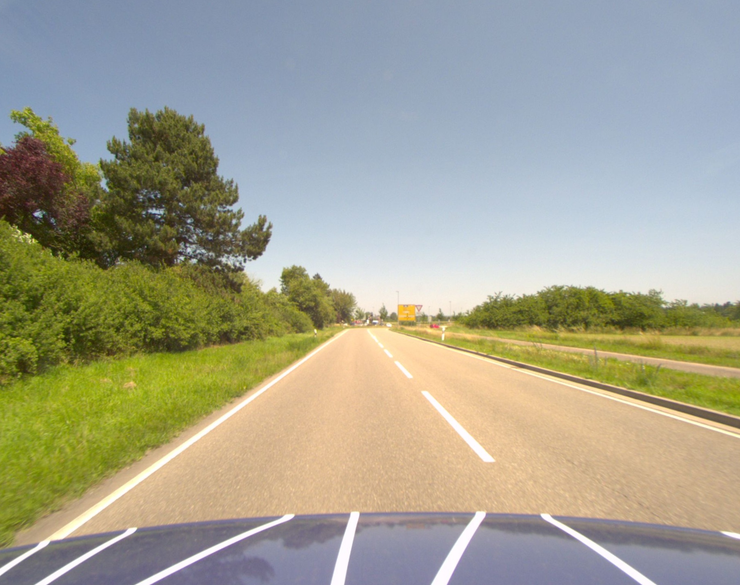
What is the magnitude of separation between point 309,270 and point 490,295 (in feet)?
114

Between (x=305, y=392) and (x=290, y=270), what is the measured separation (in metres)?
62.3

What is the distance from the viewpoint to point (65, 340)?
9389 millimetres

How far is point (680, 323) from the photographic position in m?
56.7

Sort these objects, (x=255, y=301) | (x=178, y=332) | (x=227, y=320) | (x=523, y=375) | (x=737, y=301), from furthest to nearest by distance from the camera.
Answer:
(x=737, y=301) → (x=255, y=301) → (x=227, y=320) → (x=178, y=332) → (x=523, y=375)

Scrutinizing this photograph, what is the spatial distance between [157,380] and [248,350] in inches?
365

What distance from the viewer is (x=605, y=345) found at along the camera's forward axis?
20477mm

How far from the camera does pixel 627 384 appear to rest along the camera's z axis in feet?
30.3

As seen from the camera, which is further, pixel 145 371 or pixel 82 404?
pixel 145 371

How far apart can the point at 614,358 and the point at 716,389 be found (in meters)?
7.49

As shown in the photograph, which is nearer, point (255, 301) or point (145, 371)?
point (145, 371)

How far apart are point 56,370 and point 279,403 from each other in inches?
233

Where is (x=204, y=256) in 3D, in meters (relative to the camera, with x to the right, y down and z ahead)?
(-9.25, -1.93, 20.57)

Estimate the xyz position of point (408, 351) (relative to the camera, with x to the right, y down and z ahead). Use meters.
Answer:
(1.94, 3.12, 19.17)

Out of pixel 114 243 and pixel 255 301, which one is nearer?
pixel 114 243

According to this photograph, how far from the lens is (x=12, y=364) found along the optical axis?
6.87 meters

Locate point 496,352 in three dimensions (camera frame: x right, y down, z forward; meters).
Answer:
(6.02, 2.92, 17.92)

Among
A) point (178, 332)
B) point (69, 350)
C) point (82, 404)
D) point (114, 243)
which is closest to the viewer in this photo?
point (82, 404)

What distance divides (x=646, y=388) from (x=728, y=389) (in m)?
1.76

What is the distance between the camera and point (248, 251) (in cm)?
2136

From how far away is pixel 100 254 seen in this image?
19.9 meters

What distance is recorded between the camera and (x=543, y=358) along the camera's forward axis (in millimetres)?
14912

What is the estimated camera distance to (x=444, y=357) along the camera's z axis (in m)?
16.4
